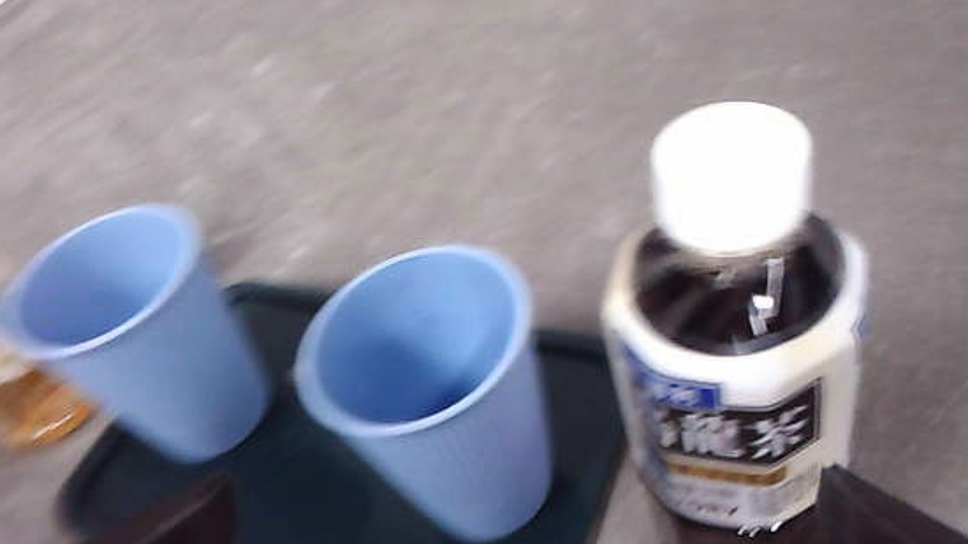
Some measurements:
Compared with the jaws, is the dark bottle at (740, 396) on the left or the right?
right

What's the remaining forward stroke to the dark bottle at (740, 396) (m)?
0.06 m

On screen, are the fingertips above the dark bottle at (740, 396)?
no

